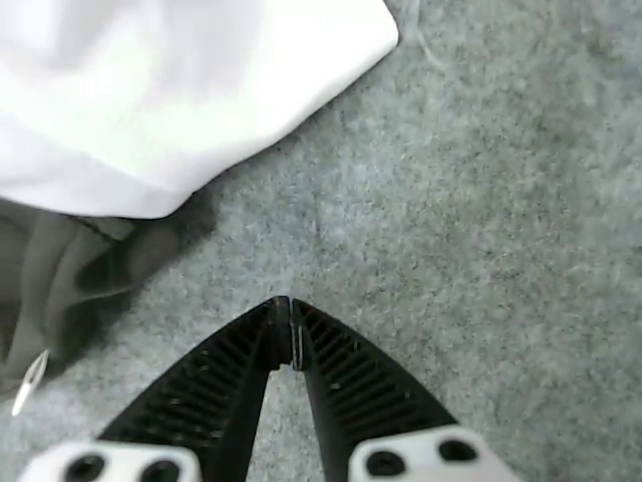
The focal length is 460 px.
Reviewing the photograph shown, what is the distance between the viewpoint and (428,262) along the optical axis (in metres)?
0.15

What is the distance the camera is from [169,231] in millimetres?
151

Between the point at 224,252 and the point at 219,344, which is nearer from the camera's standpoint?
the point at 219,344

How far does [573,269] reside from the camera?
142 millimetres

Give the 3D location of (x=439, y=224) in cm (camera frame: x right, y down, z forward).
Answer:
(4.2, -0.3, 14.6)

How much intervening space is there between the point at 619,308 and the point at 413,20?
110 millimetres

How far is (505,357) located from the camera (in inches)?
5.71

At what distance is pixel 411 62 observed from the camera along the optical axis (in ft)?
0.48

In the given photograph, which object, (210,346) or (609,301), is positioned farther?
(609,301)

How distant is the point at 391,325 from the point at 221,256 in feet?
0.20

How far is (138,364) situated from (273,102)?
10.0 centimetres

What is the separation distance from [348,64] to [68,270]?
4.24 inches

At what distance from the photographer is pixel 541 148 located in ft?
0.47

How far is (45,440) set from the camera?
0.536 ft

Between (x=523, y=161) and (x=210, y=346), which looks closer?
(x=210, y=346)

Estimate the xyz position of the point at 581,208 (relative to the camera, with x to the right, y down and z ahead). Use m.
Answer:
(0.084, -0.008, 0.141)

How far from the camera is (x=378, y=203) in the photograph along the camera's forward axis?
0.15 meters

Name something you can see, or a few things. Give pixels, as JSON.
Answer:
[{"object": "white shirt", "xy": [172, 90]}]
